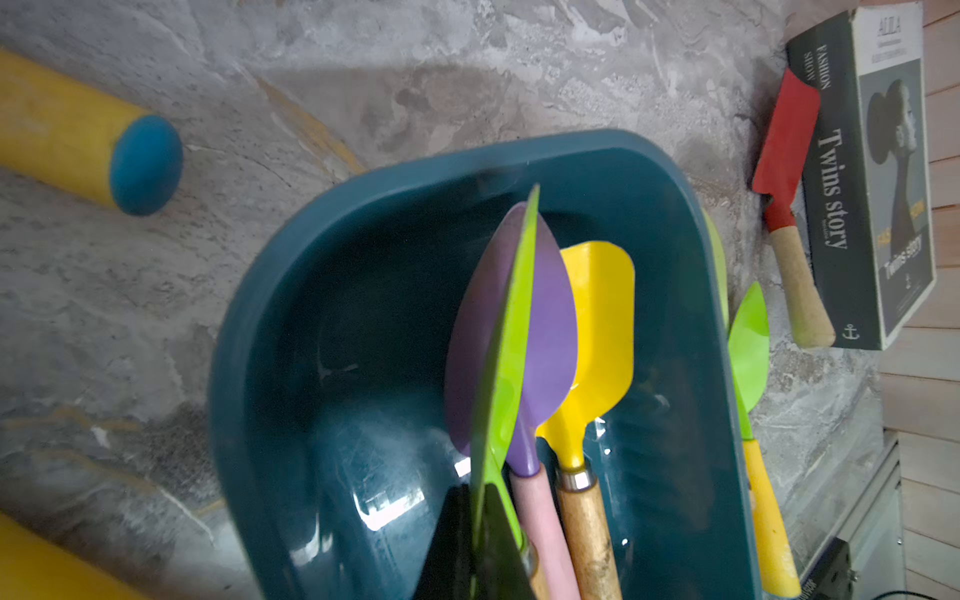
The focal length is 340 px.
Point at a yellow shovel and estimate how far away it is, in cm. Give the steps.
Position in the image: (598, 263)
Edge pixels: (576, 575), (593, 241)
Size in pixels = √((593 - 576)² + (575 - 241)²) = 334 px
Real size ≈ 15.1 cm
Distance from the camera = focal length × real size / size in pixels = 340 × 15.1 / 334 = 15.4 cm
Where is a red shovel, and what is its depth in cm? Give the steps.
Position in the image: (798, 103)
Edge pixels: (782, 83), (799, 346)
Size in pixels = √((799 - 782)² + (346 - 83)²) = 264 px
Real size ≈ 18.9 cm
Distance from the camera = focal length × real size / size in pixels = 340 × 18.9 / 264 = 24.3 cm
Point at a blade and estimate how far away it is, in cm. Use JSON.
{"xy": [778, 173], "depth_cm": 27.5}
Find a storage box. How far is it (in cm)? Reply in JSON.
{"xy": [858, 57], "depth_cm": 26.4}
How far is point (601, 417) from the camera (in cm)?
19.0
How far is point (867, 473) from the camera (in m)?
0.42
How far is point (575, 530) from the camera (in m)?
0.16
